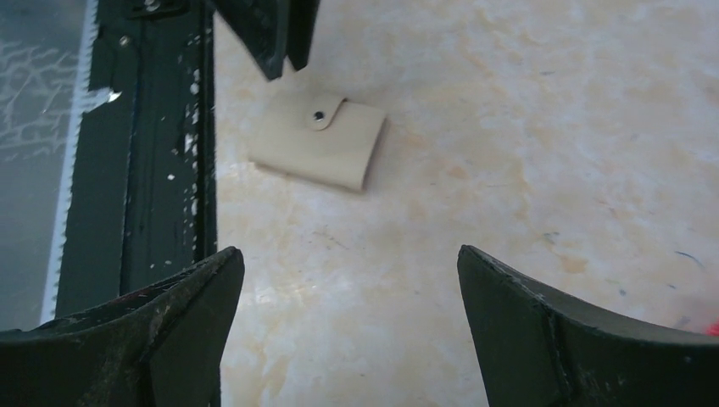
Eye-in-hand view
Say how far the tool tip is from the beige card holder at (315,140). I need it in centimeters. Leave out the unit.
Answer:
18.6
